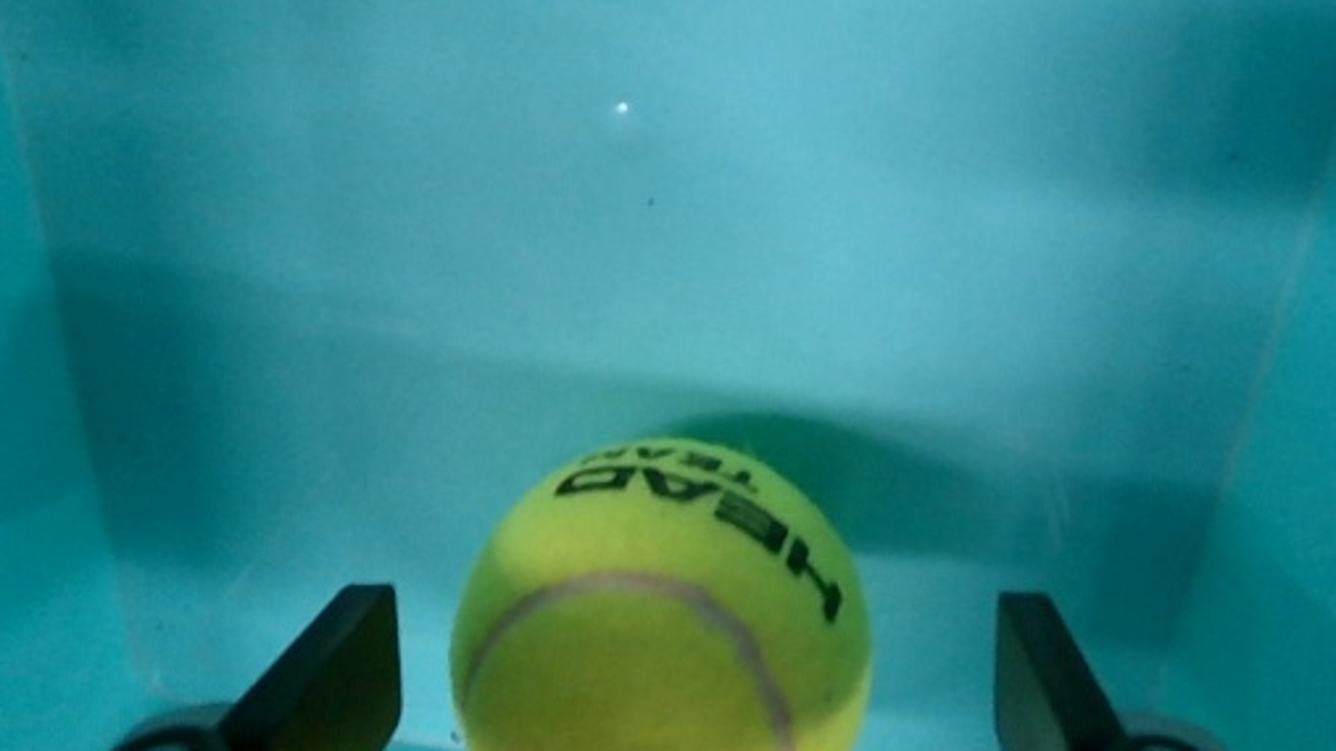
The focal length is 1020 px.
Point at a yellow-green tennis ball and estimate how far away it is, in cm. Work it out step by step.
Location: (665, 636)
Edges: (451, 656), (868, 656)
Size in the image = 868 - 451 = 417 px
Actual size ≈ 6.3 cm
Distance = focal length * actual size / size in the image = 1020 * 6.3 / 417 = 15.4 cm
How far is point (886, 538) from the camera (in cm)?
18.8
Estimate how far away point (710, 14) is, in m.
0.153
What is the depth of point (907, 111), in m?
0.156
